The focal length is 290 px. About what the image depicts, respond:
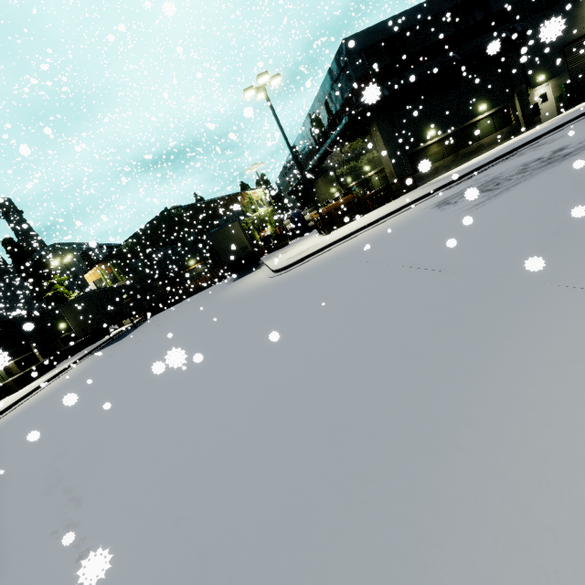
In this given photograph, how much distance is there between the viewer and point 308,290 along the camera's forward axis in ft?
29.7

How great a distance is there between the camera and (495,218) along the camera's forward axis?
6918mm

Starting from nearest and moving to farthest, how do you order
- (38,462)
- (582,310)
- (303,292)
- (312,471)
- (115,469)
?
(312,471) < (582,310) < (115,469) < (38,462) < (303,292)

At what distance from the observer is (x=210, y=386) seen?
5.59m

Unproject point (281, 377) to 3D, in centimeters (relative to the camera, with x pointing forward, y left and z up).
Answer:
(458, 18, -134)

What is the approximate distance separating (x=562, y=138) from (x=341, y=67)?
586 inches

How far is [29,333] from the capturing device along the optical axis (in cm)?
2403

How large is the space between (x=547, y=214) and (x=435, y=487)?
6.12 metres

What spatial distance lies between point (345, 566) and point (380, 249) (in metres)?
8.81

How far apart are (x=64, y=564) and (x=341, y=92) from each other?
92.0 ft

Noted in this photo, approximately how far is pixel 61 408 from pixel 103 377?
1784 millimetres

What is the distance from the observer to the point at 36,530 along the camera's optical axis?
3852 mm

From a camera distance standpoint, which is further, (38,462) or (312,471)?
(38,462)

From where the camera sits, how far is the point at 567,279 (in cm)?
352

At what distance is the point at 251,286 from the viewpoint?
51.9ft

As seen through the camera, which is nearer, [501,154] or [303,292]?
[303,292]

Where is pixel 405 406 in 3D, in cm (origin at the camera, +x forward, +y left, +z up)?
(284, -110, -110)

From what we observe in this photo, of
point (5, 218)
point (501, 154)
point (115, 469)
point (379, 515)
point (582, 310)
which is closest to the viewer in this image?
point (379, 515)

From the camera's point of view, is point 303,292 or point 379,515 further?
point 303,292

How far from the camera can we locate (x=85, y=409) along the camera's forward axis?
831 centimetres

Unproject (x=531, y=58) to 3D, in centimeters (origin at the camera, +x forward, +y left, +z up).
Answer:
(2184, -1785, 1751)

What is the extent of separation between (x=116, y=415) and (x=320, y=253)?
35.4 feet

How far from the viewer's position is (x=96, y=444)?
18.3 feet
